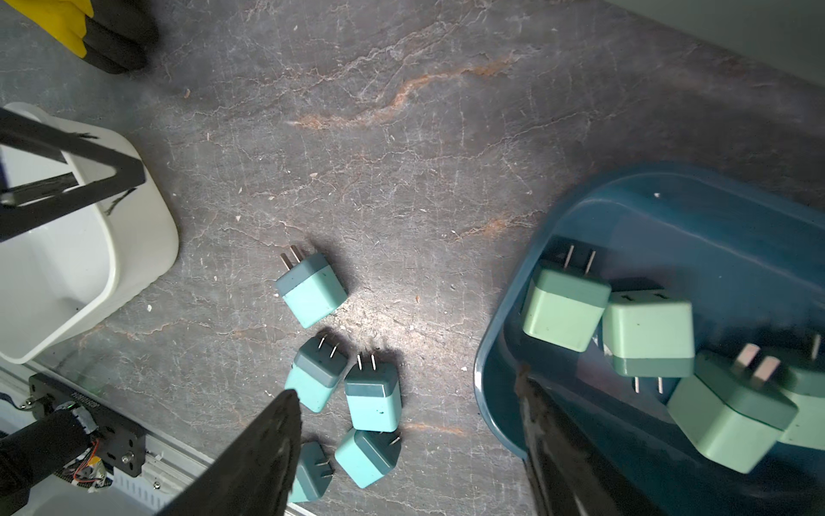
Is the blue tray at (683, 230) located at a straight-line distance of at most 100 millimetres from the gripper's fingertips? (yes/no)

no

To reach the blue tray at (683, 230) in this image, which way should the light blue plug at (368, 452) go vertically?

up

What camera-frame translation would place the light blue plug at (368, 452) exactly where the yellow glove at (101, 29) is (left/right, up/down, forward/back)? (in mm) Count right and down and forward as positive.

[-235, -339, +8]

